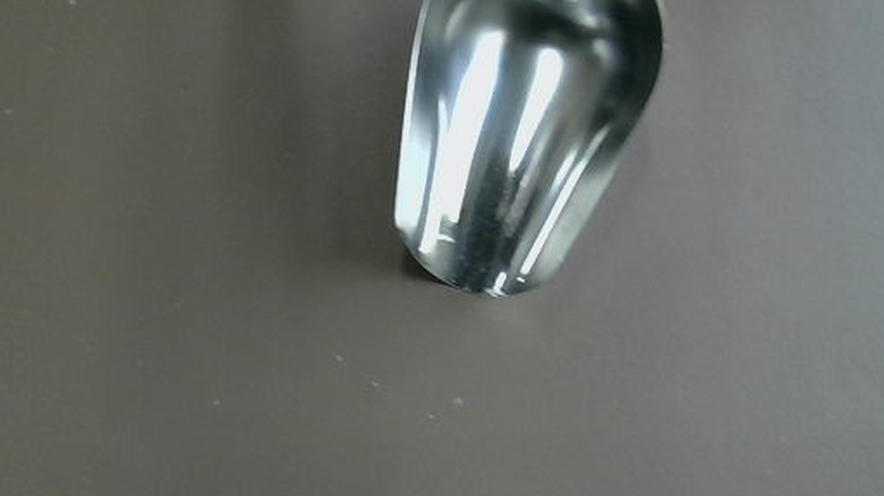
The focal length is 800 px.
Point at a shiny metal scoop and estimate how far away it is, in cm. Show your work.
Pixel: (536, 56)
Endpoints: (410, 61), (642, 108)
Size in pixels = sqrt((642 - 410)**2 + (108 - 61)**2) = 237 px
True size ~ 9.5 cm
Distance = focal length * true size / size in pixels = 800 * 9.5 / 237 = 32.1 cm
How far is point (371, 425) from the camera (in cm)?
33.5
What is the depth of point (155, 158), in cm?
35.1
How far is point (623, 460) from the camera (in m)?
0.334
